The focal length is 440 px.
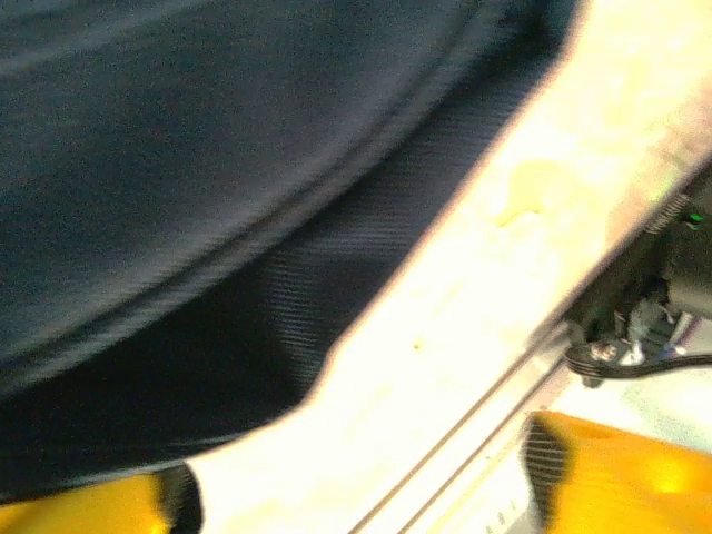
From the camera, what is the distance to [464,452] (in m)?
0.217

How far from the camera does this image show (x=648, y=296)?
265 mm

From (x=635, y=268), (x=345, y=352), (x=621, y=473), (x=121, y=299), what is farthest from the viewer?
(x=635, y=268)

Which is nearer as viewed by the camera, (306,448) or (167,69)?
(167,69)

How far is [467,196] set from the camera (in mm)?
167

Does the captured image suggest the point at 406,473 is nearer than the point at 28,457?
No

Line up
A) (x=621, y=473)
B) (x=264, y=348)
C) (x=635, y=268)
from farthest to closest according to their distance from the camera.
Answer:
(x=635, y=268), (x=264, y=348), (x=621, y=473)

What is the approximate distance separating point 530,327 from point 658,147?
12.8 centimetres

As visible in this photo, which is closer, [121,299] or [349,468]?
[121,299]

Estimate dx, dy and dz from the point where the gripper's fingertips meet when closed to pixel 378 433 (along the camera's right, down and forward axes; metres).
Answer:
(0.011, 0.032, 0.085)

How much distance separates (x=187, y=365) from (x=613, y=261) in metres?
0.239

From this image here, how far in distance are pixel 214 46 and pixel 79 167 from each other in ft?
0.129

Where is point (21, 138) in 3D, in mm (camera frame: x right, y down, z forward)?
(-65, -26, 86)

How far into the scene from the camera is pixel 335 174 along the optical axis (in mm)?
110

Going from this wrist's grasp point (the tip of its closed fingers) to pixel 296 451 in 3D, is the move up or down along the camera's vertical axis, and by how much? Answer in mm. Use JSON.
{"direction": "down", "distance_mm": 30}

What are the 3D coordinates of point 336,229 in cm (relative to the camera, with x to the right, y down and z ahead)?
(-0.3, -1.1, 11.6)

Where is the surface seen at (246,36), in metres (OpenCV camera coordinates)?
(-0.024, -0.054, 0.100)

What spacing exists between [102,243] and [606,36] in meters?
0.212

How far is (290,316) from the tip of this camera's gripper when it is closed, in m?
0.035

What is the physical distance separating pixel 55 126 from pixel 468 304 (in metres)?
0.155

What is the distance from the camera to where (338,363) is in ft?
0.510

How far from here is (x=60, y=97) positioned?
86mm

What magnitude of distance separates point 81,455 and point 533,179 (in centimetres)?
18.3

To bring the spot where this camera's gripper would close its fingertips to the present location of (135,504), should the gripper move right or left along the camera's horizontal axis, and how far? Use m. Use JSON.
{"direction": "left", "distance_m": 0.040}

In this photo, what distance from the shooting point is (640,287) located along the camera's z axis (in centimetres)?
25.9

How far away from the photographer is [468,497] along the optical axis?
23.2cm

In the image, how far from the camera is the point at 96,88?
8.8cm
